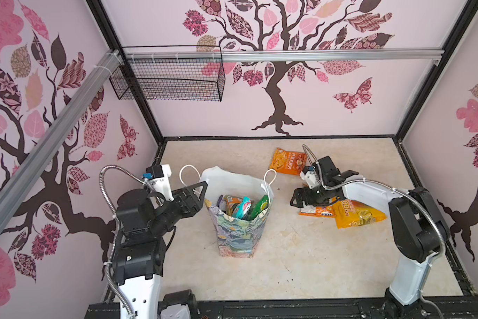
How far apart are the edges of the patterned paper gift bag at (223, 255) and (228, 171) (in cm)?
29.5
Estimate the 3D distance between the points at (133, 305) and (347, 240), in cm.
70.6
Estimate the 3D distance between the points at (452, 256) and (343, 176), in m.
0.591
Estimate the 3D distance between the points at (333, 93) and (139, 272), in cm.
97.3
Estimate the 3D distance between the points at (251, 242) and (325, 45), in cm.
74.9
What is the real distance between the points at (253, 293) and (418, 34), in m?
1.067
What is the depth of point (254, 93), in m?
1.088
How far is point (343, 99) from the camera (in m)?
1.143
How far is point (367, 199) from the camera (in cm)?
62.6
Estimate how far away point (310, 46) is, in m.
0.943
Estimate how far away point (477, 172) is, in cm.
81.6
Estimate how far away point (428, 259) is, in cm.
54.0
